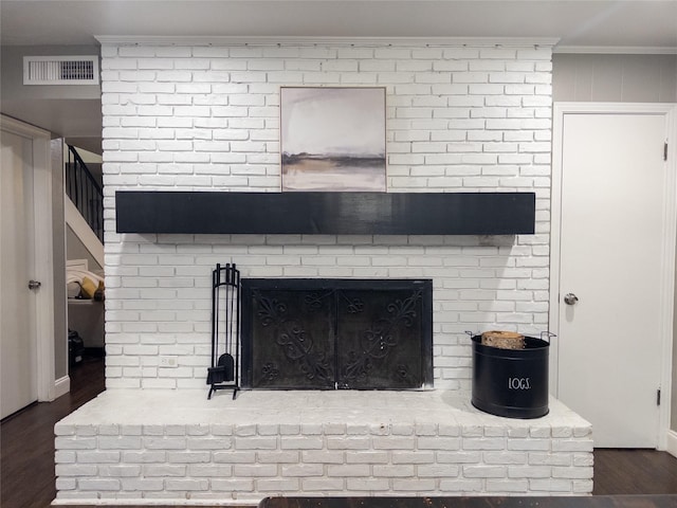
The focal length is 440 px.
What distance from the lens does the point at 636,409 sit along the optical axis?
9.29ft

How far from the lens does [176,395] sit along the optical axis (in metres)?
2.64

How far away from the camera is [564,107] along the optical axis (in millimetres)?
2777

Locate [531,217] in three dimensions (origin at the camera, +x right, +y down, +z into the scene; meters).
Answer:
(1.13, -0.21, 2.56)

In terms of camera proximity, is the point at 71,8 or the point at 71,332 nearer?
the point at 71,8

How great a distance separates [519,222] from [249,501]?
2.14m

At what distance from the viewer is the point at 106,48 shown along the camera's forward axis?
2697 mm

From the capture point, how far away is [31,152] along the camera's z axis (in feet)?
11.6

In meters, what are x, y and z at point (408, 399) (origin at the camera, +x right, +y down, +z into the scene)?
(0.41, 0.86, 2.57)

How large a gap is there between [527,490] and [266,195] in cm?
212

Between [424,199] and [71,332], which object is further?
[71,332]

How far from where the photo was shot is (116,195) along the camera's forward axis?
2562 millimetres

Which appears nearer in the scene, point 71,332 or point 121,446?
point 121,446

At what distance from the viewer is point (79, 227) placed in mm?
5715

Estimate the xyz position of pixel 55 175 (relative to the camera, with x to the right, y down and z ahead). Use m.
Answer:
(-2.41, -0.67, 3.72)

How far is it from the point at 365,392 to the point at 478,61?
7.08 feet

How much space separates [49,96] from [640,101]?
3792mm

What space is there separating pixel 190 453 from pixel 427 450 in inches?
48.2

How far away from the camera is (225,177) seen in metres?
2.71

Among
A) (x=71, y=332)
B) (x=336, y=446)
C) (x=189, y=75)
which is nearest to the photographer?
(x=336, y=446)

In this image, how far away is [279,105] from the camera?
8.86ft

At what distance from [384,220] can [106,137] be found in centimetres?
179

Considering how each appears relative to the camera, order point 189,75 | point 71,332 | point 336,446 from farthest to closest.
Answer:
point 71,332, point 189,75, point 336,446
